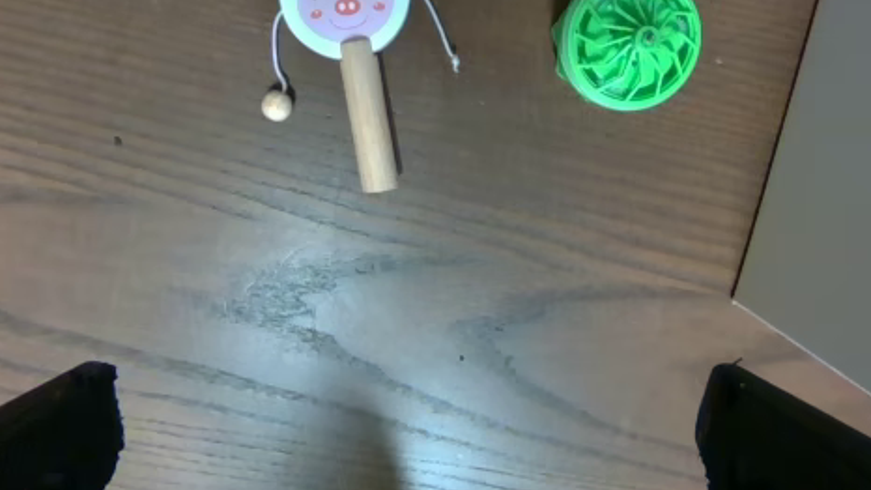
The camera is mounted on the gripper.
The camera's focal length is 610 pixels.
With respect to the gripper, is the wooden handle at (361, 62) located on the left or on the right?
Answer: From what I can see, left.
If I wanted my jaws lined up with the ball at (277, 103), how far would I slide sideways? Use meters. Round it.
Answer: Just about 0.05 m to the left.
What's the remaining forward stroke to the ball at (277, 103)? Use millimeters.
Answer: 157 mm along the approach axis.
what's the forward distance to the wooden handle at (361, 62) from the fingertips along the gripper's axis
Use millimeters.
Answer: Estimated 156 mm.
